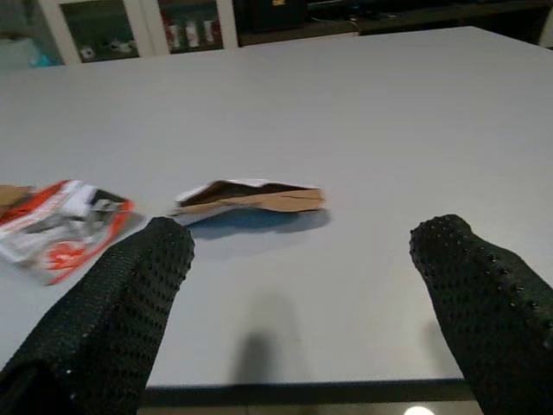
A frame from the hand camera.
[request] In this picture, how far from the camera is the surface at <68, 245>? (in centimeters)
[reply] ~19.3 cm
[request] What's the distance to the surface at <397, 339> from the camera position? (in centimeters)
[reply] ~13.5 cm
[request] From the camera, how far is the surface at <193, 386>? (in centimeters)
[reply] ~13.2 cm
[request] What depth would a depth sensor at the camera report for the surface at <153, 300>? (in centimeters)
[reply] ~7.7 cm
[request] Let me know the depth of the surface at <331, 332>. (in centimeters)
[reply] ~14.2 cm
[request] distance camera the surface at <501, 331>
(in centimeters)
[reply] ~6.6 cm
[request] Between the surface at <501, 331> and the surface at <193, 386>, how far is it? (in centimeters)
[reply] ~10.8 cm
